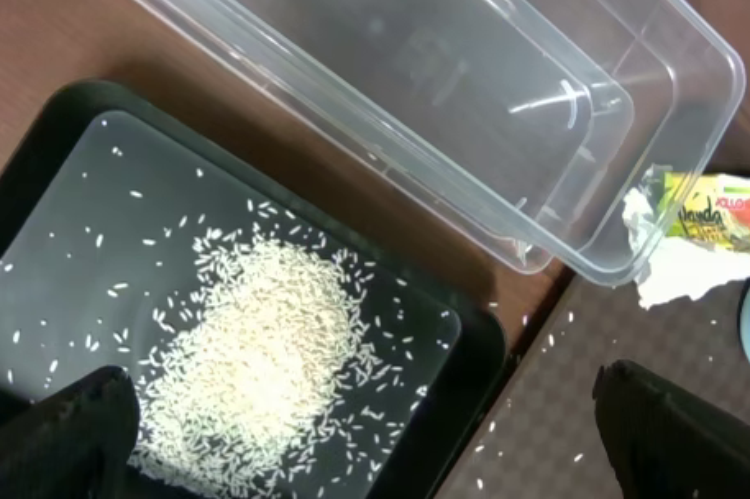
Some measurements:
Measured sideways from the fingers, the position of the black tray at (23,278) is 0.175 m left.
Seen from the camera, the black tray at (23,278) lies at a depth of 0.274 m.
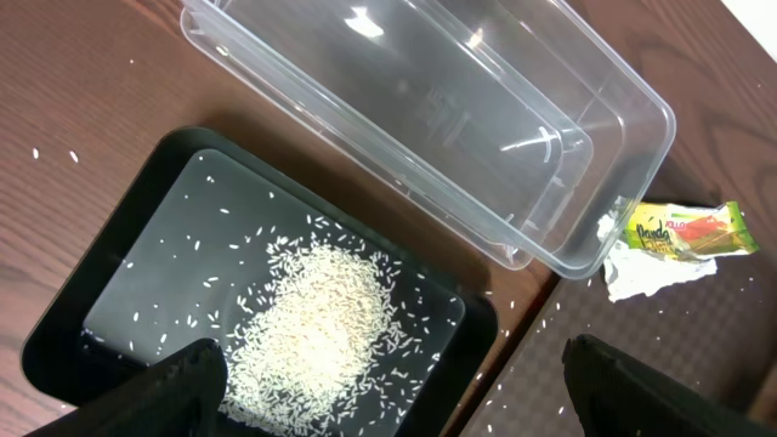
Measured sideways from the fingers, the position of the black tray at (79,359) is 0.209 m left.
Seen from the camera, the black tray at (79,359) lies at a depth of 0.261 m.
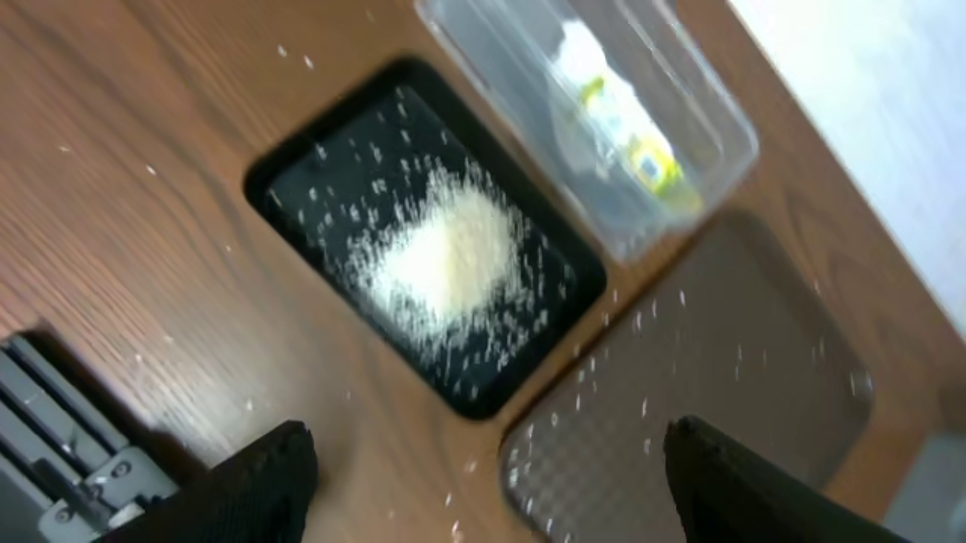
Measured sideways from the fingers, the position of the black tray at (400,128) is 0.076 m left.
Seen from the camera, the black tray at (400,128) lies at a depth of 0.430 m.
